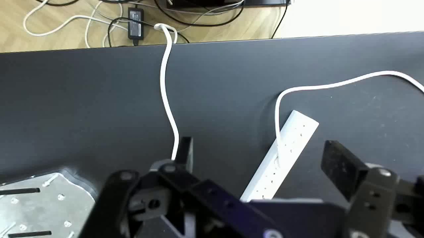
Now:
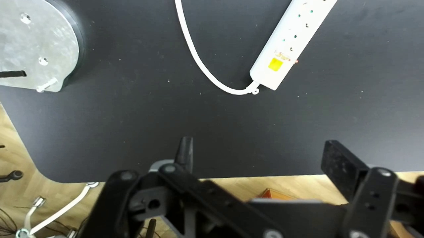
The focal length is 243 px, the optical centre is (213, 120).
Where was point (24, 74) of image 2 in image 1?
[50, 233]
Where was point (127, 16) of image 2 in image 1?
hidden
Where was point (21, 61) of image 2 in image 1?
[50, 225]
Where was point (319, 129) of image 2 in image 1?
out of view
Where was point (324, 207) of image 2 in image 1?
on the gripper
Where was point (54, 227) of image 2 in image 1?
out of view
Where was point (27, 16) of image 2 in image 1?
[63, 195]
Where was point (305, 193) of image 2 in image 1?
out of view
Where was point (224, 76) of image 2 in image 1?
hidden
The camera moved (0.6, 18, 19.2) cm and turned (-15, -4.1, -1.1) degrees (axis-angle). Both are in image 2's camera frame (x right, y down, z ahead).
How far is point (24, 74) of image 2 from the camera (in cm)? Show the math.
In image 1: (50, 233)
Lens distortion: small
With the camera's turn undone = (50, 233) rotated by (15, 4.1, 1.1) degrees = (84, 157)
Shift in y = 157 - 74 = 83 px
Pixels from centre = 157 - 120 = 37 px
Depth = (focal length × move down - pixels from centre × move ahead) / shift = (243 × 18 - 37 × 19.2) / 83 = (4374 - 710.4) / 83 = 3663.6 / 83 = 44.1 cm
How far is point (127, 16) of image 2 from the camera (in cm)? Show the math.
In image 1: hidden, so can't triangulate
Depth by eye ≈ 40.9 cm
